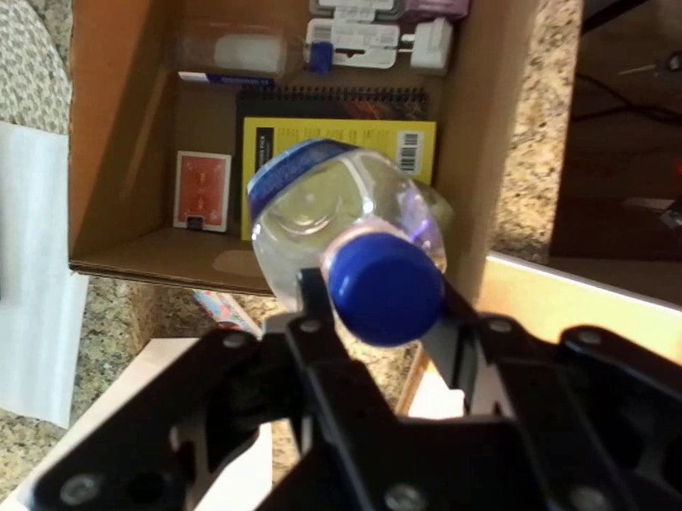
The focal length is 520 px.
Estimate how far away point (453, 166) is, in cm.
49.9
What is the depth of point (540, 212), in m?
0.606
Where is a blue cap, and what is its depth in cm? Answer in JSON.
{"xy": [386, 284], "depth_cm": 15.0}
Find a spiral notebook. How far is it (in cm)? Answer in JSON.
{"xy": [334, 106], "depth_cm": 59.4}
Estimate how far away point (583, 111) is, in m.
1.366
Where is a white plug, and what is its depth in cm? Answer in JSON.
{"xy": [430, 44], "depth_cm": 52.8}
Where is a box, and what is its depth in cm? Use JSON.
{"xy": [114, 128], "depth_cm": 46.0}
